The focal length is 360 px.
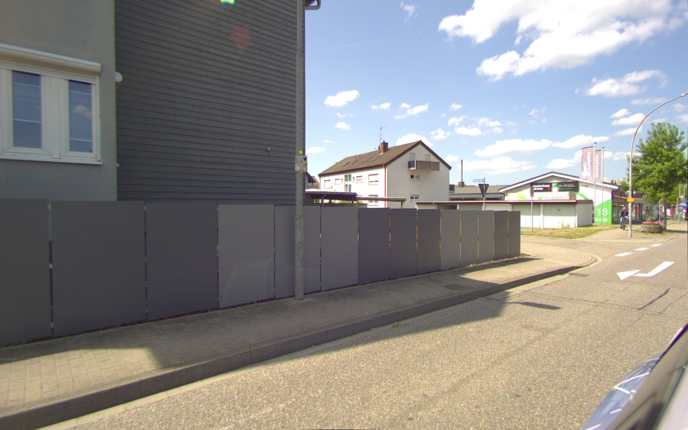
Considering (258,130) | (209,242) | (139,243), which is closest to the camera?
(139,243)

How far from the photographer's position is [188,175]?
755cm

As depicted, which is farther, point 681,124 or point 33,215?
point 681,124

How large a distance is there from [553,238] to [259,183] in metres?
18.9

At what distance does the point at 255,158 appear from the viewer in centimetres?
850

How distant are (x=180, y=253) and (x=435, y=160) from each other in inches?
1807

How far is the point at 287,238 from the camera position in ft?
18.7

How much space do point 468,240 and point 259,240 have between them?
19.6ft

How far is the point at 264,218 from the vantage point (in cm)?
540

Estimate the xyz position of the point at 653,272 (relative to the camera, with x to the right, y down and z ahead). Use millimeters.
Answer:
(8159, 1532, 9259)

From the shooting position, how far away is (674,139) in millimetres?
27362

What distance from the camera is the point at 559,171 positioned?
44178 millimetres

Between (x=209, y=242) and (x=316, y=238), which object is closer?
(x=209, y=242)

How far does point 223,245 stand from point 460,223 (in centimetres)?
616

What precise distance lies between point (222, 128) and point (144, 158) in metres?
1.75

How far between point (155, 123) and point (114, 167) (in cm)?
114

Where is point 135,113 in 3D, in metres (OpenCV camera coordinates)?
(-3.95, -1.82, 6.91)

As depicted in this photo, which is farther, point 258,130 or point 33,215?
point 258,130

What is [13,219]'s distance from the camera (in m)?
3.58

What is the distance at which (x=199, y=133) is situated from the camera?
7.67 m

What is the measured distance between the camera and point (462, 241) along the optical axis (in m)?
9.05

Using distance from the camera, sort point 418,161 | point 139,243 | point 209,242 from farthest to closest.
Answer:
1. point 418,161
2. point 209,242
3. point 139,243

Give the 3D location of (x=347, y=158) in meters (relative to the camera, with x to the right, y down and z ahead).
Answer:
(1.40, -9.00, 63.93)
